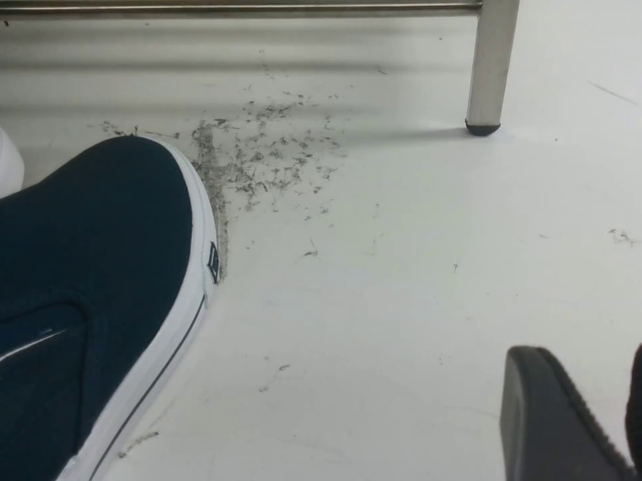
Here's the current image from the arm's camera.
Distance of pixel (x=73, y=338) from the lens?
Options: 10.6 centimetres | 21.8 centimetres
21.8 centimetres
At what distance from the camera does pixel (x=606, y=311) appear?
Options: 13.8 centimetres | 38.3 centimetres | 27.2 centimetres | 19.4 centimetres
27.2 centimetres
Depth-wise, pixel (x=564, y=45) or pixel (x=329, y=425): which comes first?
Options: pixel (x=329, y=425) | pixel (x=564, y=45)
pixel (x=329, y=425)
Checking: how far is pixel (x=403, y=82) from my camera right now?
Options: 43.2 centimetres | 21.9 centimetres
43.2 centimetres
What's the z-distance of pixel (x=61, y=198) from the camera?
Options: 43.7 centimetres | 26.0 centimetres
26.0 centimetres
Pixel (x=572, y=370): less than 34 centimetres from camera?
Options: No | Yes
Yes
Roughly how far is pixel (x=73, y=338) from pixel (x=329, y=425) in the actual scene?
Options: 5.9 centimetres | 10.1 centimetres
10.1 centimetres
